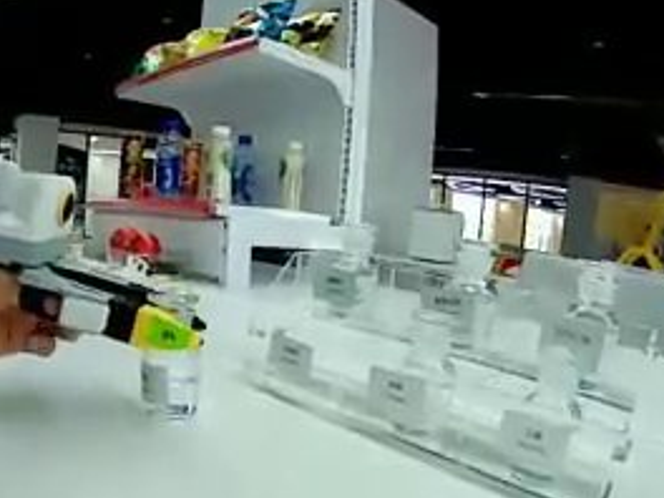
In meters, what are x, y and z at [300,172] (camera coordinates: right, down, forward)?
(-0.073, -0.191, 1.310)

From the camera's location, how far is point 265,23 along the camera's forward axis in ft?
3.811

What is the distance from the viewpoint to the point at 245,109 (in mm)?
1482

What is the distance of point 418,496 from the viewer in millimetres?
298

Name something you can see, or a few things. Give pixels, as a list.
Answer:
- clear acrylic reagent rack (451, 421)

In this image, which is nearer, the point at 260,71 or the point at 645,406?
the point at 645,406

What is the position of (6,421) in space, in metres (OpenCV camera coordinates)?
(-0.229, 0.117, 0.308)

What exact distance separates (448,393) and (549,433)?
3.35 inches

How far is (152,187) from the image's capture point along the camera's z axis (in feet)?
4.276

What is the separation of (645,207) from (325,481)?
8.610 feet

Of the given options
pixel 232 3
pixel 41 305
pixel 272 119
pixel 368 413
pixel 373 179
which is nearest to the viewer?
pixel 41 305

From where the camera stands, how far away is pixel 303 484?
296mm

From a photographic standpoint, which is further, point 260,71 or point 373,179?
point 373,179

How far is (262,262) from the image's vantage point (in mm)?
1327

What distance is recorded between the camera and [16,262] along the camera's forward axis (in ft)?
1.043

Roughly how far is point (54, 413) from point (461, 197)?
5.709 m

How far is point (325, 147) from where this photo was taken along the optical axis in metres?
1.328

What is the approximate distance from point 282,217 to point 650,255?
2.047m
